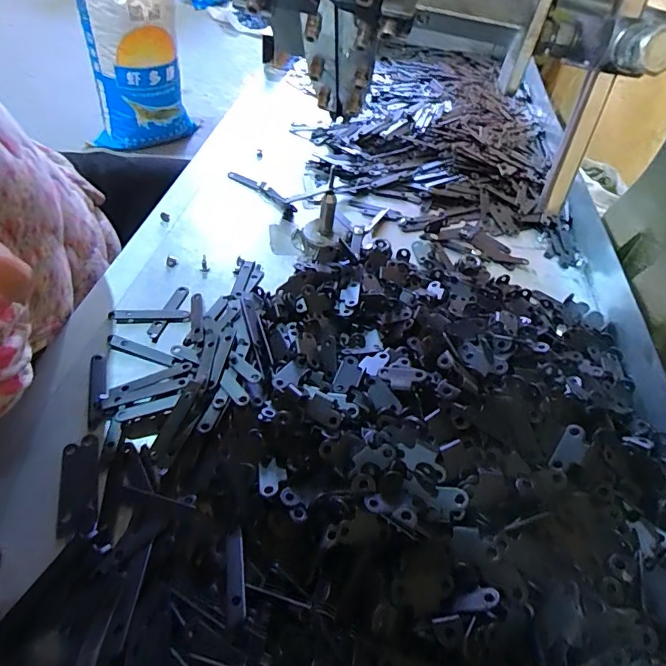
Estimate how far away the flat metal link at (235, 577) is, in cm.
20.8
